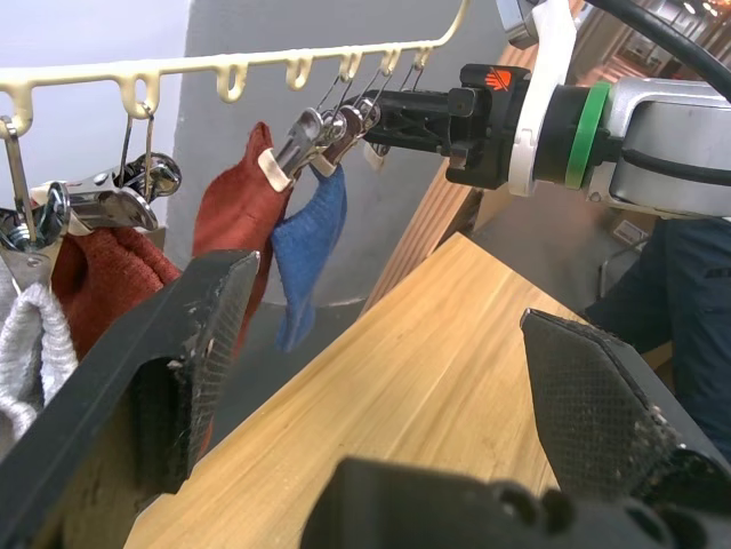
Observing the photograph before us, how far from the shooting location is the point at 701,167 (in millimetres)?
187

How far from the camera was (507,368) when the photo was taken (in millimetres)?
458

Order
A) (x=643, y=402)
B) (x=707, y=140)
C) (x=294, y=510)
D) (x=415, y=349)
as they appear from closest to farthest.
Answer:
1. (x=643, y=402)
2. (x=707, y=140)
3. (x=294, y=510)
4. (x=415, y=349)

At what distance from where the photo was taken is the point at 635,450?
0.215 feet

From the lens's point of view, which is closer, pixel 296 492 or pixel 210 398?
pixel 210 398

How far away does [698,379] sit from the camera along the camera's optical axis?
0.702 metres

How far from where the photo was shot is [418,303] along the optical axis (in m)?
0.511

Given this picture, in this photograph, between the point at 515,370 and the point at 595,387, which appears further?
the point at 515,370

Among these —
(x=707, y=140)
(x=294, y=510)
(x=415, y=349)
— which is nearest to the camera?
(x=707, y=140)

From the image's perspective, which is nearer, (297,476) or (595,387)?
(595,387)

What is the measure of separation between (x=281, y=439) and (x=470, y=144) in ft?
0.857

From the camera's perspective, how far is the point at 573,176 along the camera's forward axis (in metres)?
0.212

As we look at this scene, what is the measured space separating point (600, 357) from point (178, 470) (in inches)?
2.74

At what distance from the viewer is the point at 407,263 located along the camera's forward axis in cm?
58.9

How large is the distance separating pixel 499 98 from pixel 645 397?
0.591 feet

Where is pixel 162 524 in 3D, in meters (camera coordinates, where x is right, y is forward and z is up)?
(-0.133, 0.286, -0.157)

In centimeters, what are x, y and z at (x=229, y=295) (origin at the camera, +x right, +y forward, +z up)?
(-2.4, 7.7, -0.3)

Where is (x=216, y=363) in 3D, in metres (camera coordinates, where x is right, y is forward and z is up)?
(-0.025, 0.073, -0.014)

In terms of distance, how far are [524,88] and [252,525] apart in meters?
0.308

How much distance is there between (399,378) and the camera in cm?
42.5

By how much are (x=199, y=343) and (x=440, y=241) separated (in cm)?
59.1

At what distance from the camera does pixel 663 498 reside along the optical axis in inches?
2.43

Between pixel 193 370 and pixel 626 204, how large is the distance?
21.1 cm
